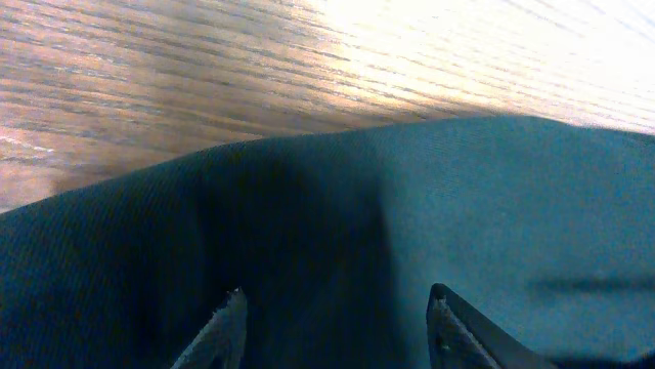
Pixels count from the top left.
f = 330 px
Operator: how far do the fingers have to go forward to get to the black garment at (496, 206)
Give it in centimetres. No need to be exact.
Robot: 6 centimetres along the approach axis.
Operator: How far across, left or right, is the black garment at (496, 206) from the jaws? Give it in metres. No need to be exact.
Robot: About 0.08 metres to the right.
